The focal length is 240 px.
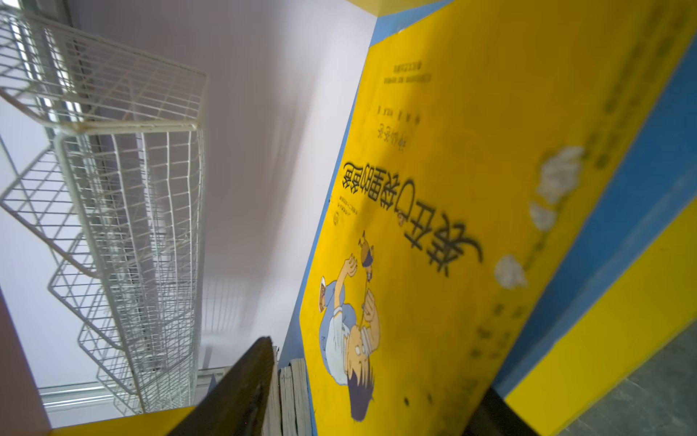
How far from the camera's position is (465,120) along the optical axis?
0.08 meters

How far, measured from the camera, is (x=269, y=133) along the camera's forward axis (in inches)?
12.57

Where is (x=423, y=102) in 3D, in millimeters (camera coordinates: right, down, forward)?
(29, -41, 98)

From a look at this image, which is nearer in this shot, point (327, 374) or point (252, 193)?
point (327, 374)

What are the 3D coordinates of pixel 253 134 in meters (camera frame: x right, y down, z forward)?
(-0.127, -0.091, 0.316)

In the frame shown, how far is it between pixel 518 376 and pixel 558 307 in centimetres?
2.6

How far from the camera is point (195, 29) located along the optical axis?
0.786 ft

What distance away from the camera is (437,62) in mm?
94

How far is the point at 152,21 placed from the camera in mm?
229

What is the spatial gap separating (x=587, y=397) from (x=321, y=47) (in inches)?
14.09

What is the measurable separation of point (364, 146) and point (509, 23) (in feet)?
0.28

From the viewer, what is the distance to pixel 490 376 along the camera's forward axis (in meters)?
0.06

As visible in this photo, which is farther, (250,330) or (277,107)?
(250,330)

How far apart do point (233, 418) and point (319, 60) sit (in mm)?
304

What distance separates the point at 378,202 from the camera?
11.7 centimetres

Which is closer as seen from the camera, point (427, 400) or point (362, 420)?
point (427, 400)

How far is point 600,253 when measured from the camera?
6.2cm
